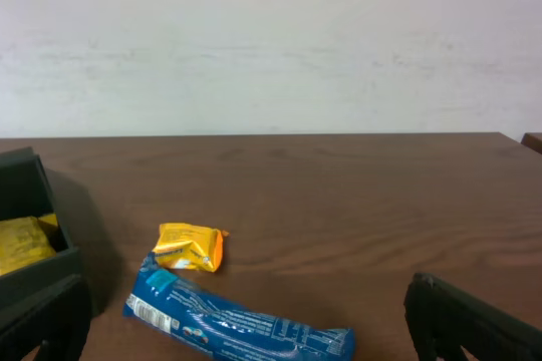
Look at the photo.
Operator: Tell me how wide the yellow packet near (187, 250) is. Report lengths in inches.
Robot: 1.6 inches.
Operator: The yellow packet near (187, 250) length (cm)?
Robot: 6.2 centimeters.
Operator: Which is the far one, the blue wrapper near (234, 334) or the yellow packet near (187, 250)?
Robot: The yellow packet.
